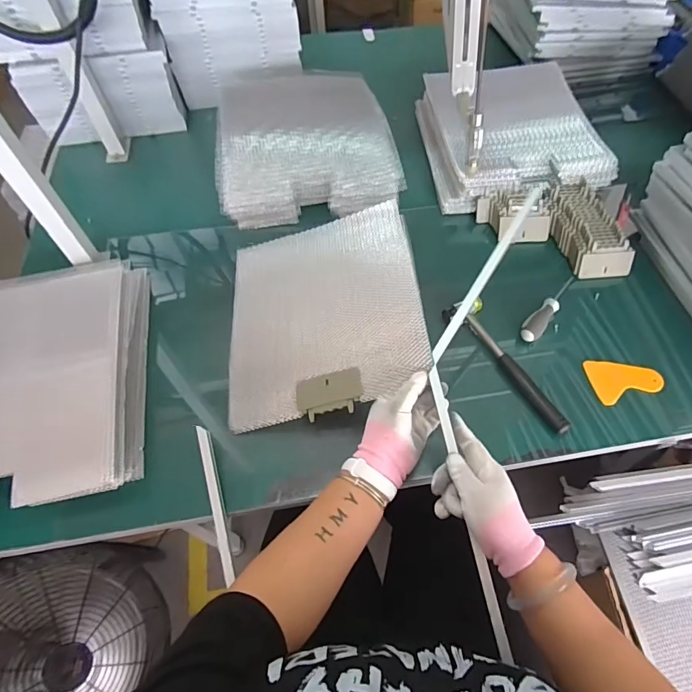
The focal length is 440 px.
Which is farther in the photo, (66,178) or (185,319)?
(185,319)

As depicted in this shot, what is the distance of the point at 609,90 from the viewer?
1.074 m

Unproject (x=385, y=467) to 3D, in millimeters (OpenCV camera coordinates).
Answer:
(47, 139, 482)

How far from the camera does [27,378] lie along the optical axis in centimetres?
66.2

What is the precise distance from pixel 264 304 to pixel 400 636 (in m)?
0.553

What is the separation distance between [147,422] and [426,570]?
490 mm

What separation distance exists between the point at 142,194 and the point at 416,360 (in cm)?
65.8

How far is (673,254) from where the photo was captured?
657mm

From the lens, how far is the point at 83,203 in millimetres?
868

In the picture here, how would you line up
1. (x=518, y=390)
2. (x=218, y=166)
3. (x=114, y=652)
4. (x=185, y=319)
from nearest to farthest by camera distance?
(x=518, y=390)
(x=218, y=166)
(x=114, y=652)
(x=185, y=319)

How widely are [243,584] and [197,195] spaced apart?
74.0cm

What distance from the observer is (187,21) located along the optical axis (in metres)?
0.910

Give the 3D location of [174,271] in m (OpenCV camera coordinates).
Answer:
(-0.438, -0.184, 1.234)

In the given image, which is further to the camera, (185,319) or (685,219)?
(185,319)

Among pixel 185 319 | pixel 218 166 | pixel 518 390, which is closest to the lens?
pixel 518 390

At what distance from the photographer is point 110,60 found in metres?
0.871

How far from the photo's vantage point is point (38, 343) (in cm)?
67.2

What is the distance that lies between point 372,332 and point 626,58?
97.5cm

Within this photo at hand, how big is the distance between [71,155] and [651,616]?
4.416ft

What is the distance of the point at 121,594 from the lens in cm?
94.9

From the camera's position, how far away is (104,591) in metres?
0.929

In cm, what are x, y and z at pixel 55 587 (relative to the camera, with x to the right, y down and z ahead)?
(-55.7, 47.5, 87.5)

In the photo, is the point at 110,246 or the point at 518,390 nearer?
the point at 518,390
